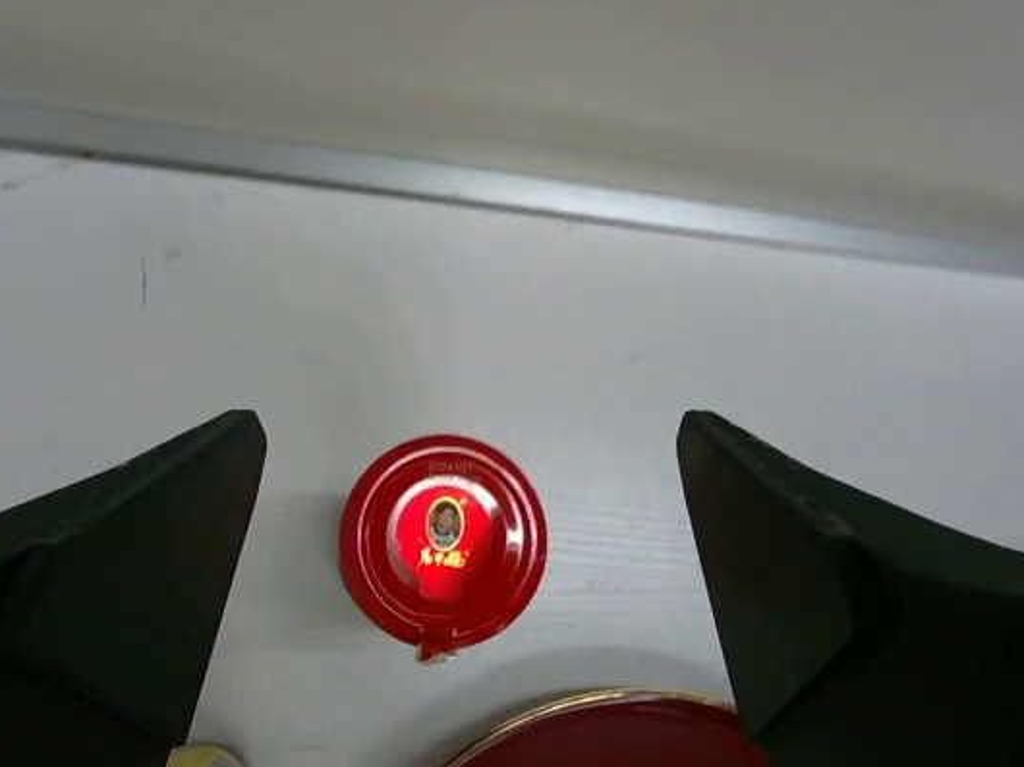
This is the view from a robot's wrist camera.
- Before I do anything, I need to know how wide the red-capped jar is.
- 0.064 meters
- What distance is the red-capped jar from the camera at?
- 0.235 meters
